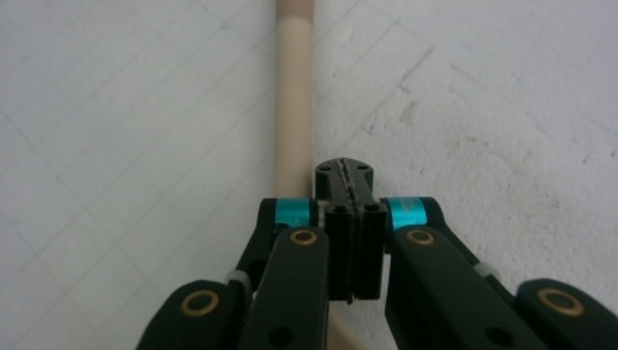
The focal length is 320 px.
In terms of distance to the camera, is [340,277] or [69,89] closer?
[340,277]

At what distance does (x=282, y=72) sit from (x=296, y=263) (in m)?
0.088

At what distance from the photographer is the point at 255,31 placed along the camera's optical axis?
0.136m

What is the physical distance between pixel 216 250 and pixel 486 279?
87 millimetres

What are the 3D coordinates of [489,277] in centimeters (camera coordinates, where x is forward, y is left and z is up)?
(6.1, -3.5, -2.0)

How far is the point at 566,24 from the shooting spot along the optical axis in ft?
0.419

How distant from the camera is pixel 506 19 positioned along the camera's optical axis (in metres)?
0.130

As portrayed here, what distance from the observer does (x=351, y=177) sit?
3.45 inches

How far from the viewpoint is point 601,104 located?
11.7 cm

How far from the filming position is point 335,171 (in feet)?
0.301

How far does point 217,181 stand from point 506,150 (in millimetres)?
107

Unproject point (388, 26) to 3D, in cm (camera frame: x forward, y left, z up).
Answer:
(13.3, -3.4, 6.2)

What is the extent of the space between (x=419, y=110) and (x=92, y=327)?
0.467 ft

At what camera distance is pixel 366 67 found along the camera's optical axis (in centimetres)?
12.8

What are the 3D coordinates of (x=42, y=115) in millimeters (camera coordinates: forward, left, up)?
(133, 113, 25)

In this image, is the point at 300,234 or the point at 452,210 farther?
the point at 452,210

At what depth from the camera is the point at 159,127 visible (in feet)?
0.417

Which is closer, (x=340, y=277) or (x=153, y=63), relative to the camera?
(x=340, y=277)

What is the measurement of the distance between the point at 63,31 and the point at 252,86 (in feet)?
0.311

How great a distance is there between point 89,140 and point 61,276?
0.174 ft

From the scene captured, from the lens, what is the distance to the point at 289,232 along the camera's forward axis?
2.81 inches

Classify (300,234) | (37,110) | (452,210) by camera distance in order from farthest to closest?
(37,110) → (452,210) → (300,234)

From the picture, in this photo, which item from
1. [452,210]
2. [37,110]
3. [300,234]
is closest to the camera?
[300,234]
